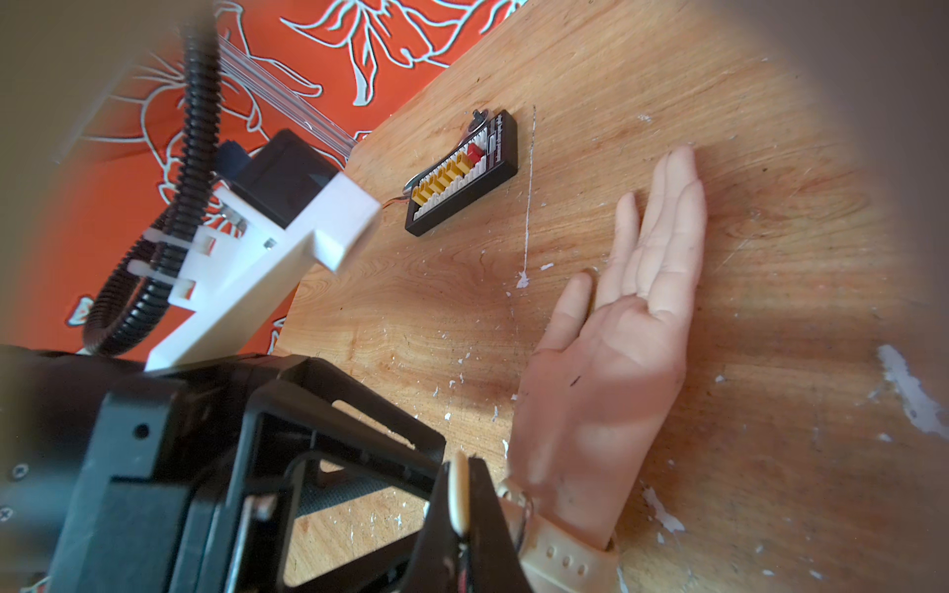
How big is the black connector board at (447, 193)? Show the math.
Real size ≈ 14.7 cm
Endpoints: (406, 229), (516, 134)
Size in the image = √((516 - 406)² + (229 - 134)²) = 145 px
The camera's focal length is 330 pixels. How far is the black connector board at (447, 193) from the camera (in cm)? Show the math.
Distance from the camera = focal length × real size / size in the image = 330 × 14.7 / 145 = 33.5 cm
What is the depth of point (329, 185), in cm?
10.2
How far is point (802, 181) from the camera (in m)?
0.147
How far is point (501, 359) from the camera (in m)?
0.231
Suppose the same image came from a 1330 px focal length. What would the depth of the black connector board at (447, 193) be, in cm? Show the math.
Distance from the camera = focal length × real size / size in the image = 1330 × 14.7 / 145 = 134.8 cm
